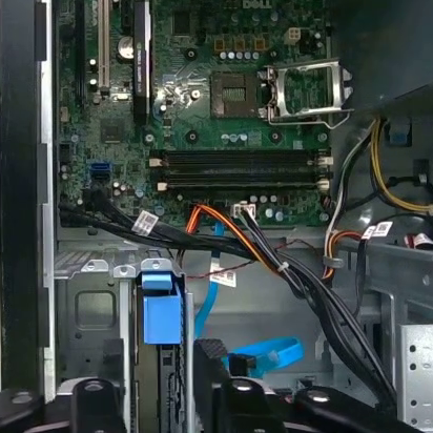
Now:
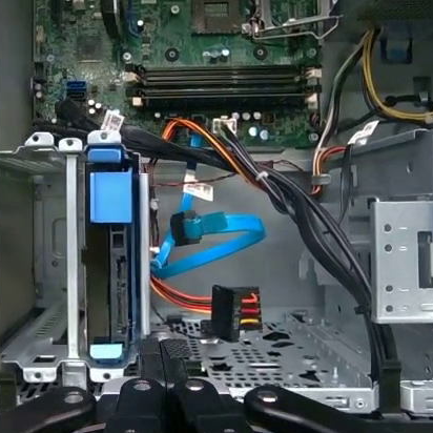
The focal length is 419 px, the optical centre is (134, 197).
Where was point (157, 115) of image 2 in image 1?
[179, 197]
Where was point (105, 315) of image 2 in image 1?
[155, 427]
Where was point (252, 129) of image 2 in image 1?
[269, 211]
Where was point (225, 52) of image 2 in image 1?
[243, 136]
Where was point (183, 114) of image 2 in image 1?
[203, 196]
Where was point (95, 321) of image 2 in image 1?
[145, 432]
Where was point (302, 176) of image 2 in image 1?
[313, 253]
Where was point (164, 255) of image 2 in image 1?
hidden
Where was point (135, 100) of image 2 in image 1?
[159, 185]
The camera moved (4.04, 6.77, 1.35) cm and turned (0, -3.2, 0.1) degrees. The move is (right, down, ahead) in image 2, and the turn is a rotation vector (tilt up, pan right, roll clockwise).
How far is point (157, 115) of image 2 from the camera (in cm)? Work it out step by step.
Same point in image 1: (179, 197)
Lens distortion: small
Corrected for the turn = (179, 197) rotated by (0, 3.2, -0.1) degrees = (203, 197)
Shift in y = 197 - 115 = 82 px
Pixels from centre = 197 - 197 = 0 px
Depth = (focal length × move down - pixels from centre × move ahead) / shift = (419 × 6.77 - 0 × 1.35) / 82 = (2836.63 - 0) / 82 = 2836.63 / 82 = 34.6 cm
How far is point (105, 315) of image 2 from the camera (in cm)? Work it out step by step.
Same point in image 1: (155, 427)
Lens distortion: small
Corrected for the turn = (155, 427) rotated by (0, 3.2, -0.1) degrees = (179, 428)
Shift in y = 428 - 315 = 113 px
Pixels from centre = 428 - 197 = 231 px
Depth = (focal length × move down - pixels from centre × move ahead) / shift = (419 × 6.77 - 231 × 1.35) / 113 = (2836.63 - 311.85) / 113 = 2524.78 / 113 = 22.3 cm
